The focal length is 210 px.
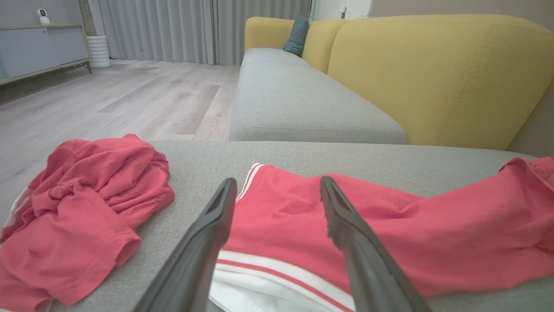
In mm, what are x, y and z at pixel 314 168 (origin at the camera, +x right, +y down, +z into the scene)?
(62, 4, 351)

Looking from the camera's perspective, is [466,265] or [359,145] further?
[359,145]

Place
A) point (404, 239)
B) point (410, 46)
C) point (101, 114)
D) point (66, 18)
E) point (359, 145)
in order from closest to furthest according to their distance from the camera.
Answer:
point (404, 239) → point (359, 145) → point (410, 46) → point (101, 114) → point (66, 18)

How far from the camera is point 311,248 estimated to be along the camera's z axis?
0.19 metres

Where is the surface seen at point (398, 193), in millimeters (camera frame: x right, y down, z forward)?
(163, 37, 281)

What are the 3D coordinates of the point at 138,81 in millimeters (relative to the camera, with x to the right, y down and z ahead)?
(-1451, -887, 2172)

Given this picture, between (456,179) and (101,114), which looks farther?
(101,114)

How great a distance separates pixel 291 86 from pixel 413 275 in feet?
2.70

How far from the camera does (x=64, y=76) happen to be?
2.13 m

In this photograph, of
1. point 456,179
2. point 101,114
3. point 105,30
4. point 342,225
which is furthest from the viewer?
point 105,30

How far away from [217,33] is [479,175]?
3.74m

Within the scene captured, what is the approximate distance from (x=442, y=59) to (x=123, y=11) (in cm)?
403.3

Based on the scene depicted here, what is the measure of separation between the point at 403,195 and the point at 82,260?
35.8 cm

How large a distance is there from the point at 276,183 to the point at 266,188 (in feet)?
0.05

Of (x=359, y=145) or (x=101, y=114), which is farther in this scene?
(x=101, y=114)

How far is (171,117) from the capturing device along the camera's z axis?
145.2cm

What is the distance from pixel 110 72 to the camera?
2.44 meters

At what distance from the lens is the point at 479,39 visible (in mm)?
514

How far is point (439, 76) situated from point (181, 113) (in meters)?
1.49

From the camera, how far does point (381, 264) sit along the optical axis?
61 mm

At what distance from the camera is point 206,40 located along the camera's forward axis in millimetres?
3206

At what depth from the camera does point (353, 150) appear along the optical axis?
425 mm

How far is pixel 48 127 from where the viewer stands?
1.19m
